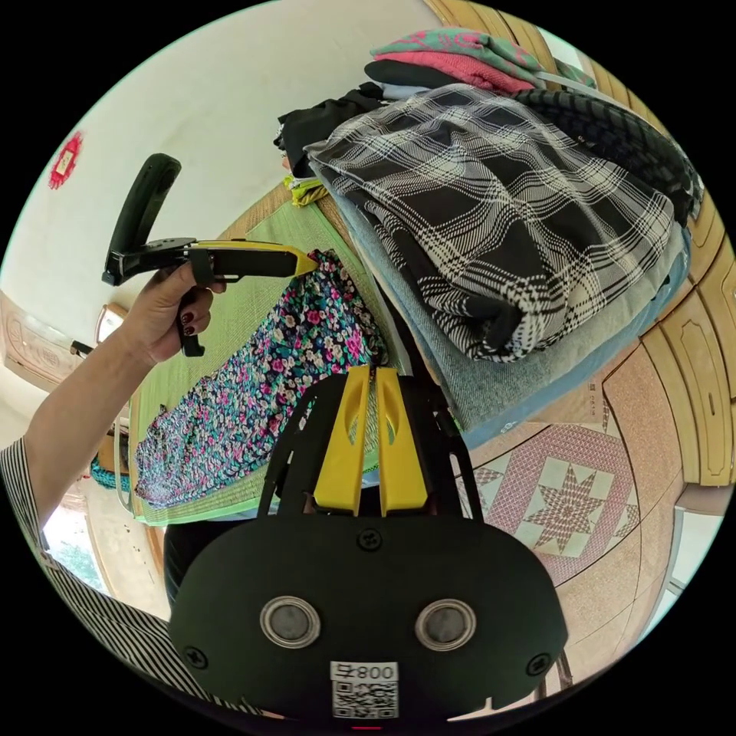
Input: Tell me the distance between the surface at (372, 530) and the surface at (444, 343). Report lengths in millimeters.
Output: 102 mm
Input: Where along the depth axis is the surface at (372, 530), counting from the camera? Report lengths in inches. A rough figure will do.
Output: 2 in
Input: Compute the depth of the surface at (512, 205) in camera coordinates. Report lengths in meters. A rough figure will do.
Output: 0.10 m
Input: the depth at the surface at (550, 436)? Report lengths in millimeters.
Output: 676 mm
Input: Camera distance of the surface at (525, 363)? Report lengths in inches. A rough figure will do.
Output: 4 in
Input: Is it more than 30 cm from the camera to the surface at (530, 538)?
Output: yes
